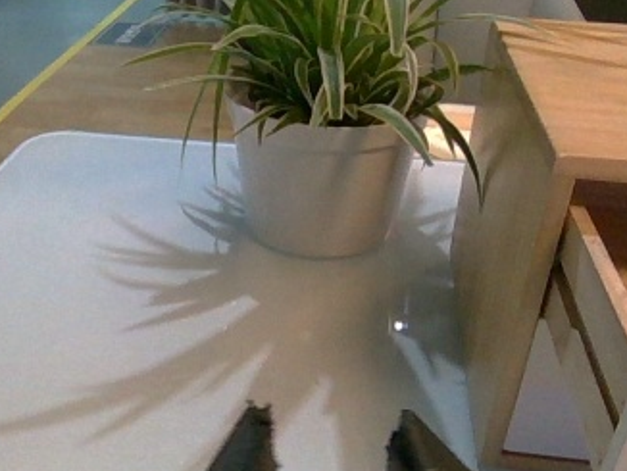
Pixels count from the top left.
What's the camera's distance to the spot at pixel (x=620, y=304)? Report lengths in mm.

327 mm

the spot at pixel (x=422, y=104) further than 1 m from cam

no

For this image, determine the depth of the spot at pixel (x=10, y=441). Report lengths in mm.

483 mm

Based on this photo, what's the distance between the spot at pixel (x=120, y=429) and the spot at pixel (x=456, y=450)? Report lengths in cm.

22.3 cm

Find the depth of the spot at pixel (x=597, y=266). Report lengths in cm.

35.3 cm

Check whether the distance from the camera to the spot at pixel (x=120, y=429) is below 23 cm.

no

